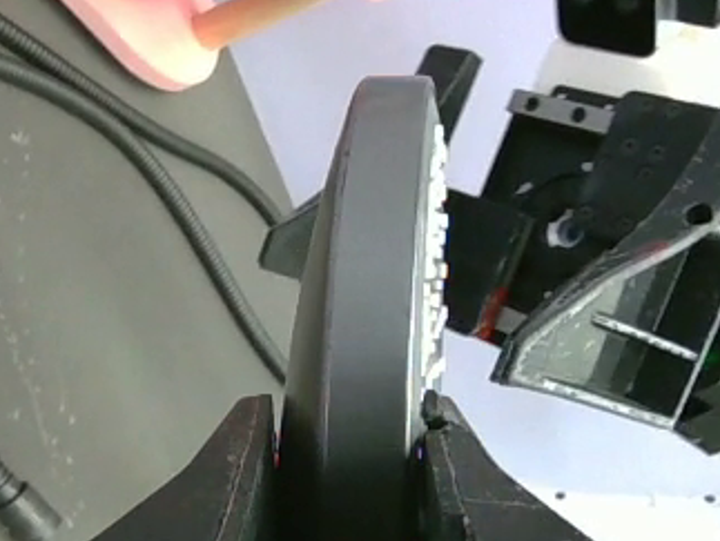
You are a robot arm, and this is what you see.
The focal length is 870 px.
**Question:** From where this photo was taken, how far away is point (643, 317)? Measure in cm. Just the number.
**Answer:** 26.5

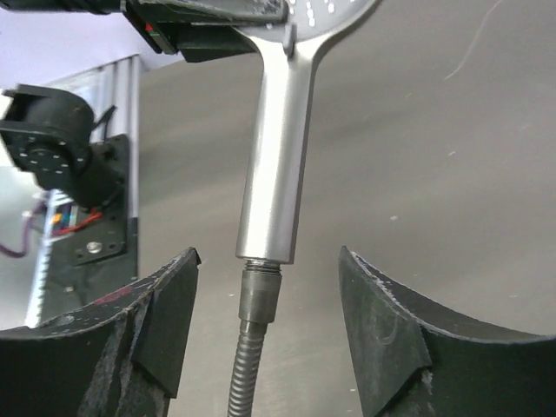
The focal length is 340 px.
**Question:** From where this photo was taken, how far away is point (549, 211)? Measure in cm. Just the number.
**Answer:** 32.4

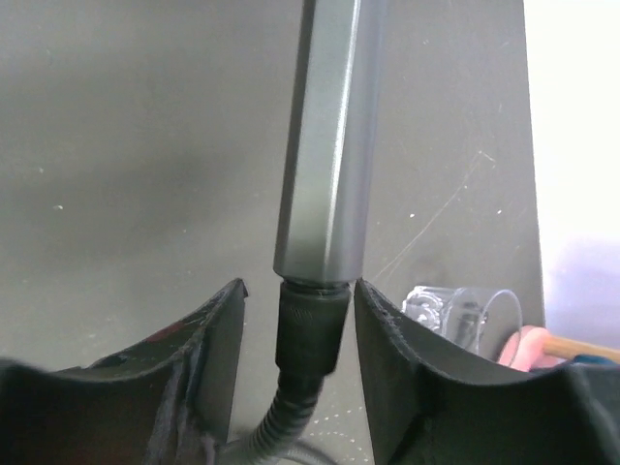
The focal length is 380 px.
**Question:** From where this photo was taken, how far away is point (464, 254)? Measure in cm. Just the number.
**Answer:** 46.3

